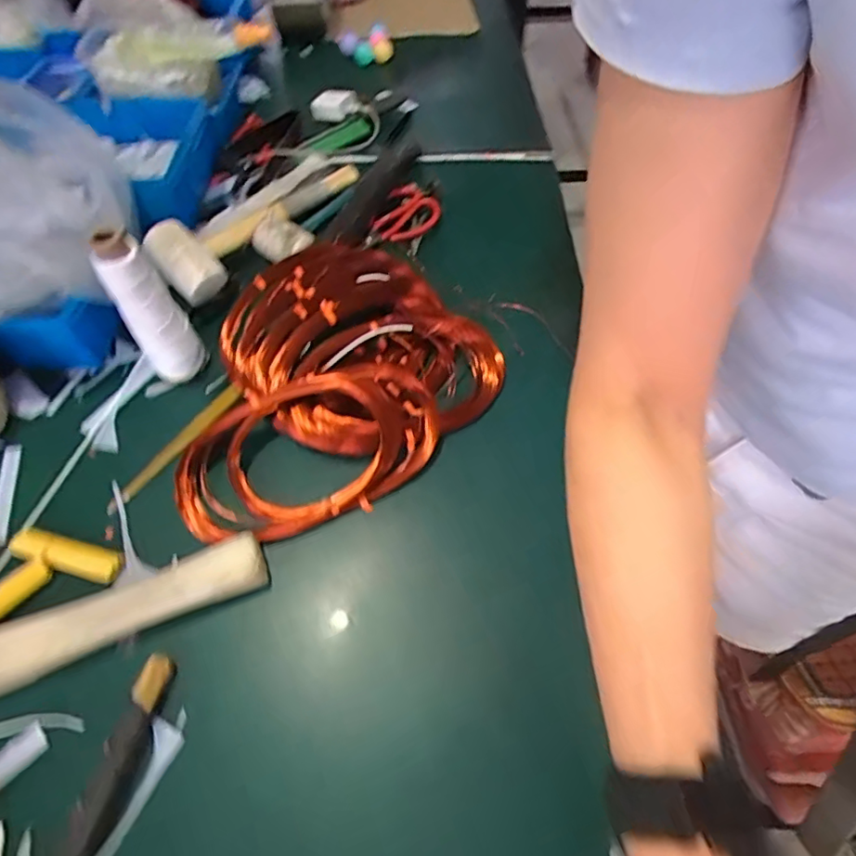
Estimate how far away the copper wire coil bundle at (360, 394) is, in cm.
56.4
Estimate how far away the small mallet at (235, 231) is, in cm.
69.4
